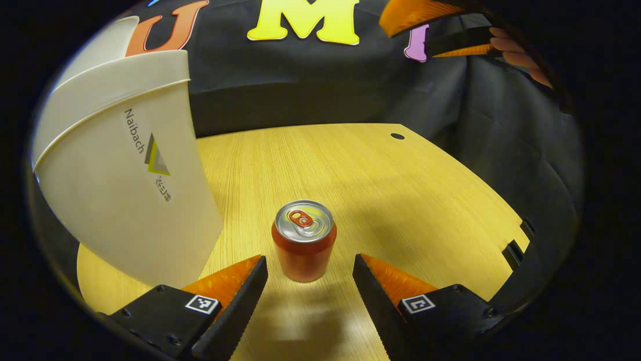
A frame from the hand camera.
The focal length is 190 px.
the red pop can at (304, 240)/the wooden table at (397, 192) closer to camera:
the red pop can
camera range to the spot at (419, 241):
0.26 meters
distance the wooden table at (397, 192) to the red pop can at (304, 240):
0.28 meters
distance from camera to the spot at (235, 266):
0.11 meters
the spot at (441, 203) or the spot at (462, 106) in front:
the spot at (441, 203)
